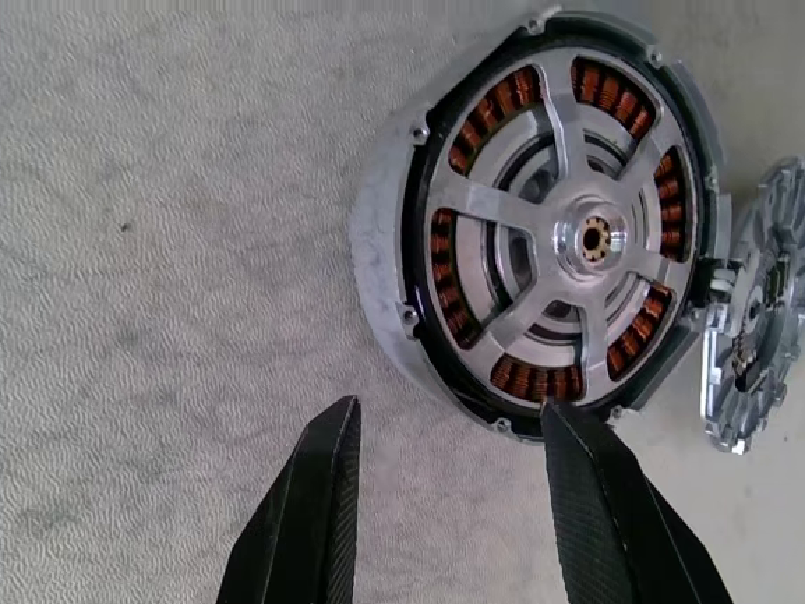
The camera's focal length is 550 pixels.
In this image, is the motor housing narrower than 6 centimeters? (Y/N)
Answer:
N.
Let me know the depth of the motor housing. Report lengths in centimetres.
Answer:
11.4 centimeters.
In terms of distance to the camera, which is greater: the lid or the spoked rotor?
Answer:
The lid.
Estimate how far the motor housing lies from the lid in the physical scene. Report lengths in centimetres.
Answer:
14.2 centimeters.
